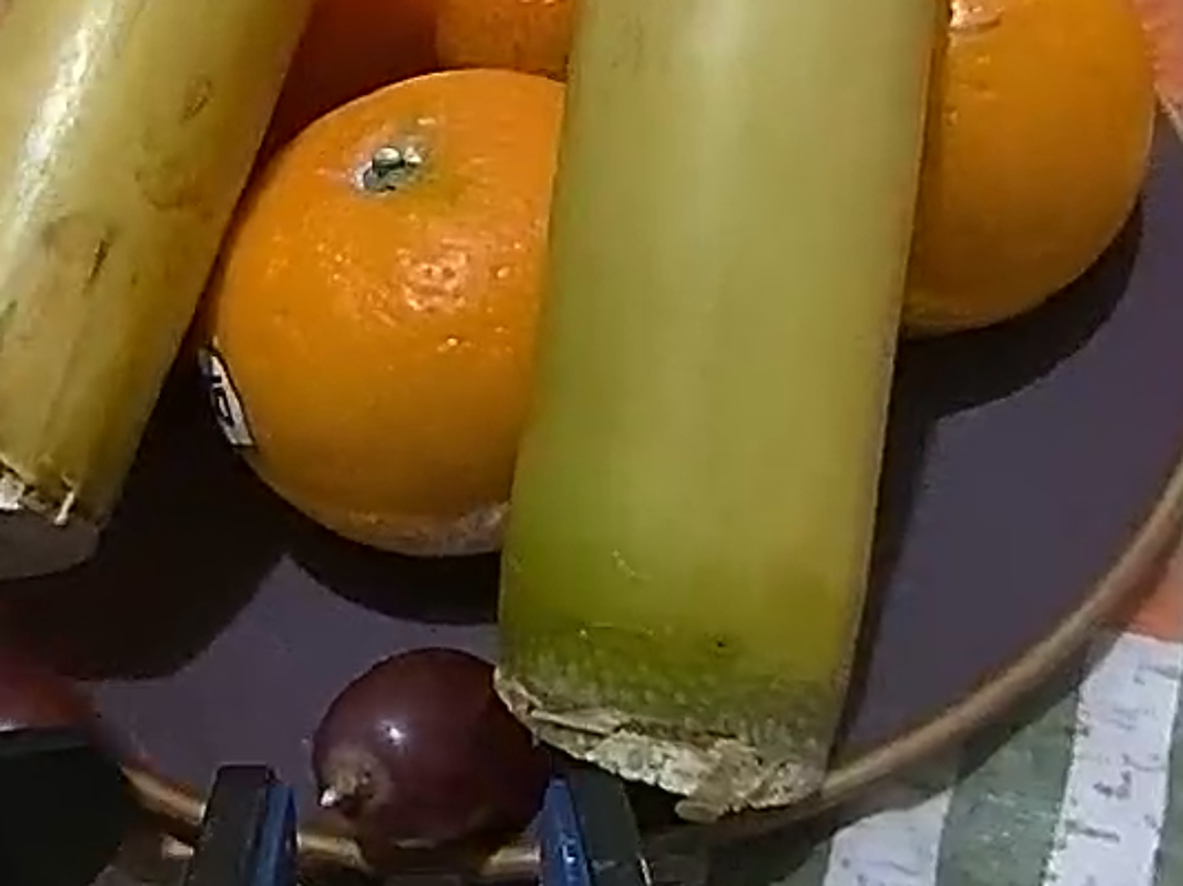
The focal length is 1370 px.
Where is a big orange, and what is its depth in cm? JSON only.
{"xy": [375, 302], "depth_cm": 14.7}
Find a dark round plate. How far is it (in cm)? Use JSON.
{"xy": [1040, 441], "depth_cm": 15.3}
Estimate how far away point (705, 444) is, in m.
0.115
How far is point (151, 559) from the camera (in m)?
0.178
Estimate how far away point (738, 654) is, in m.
0.115
